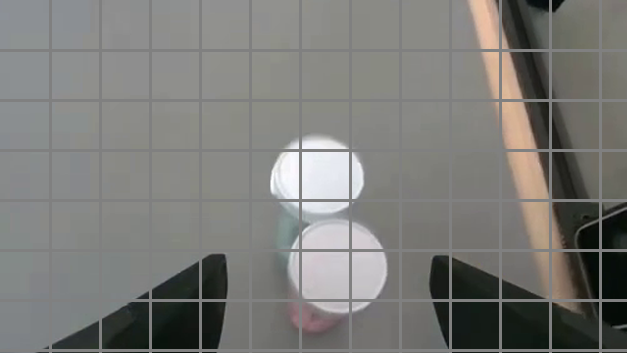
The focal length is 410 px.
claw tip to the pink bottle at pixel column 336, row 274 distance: 0.5 cm
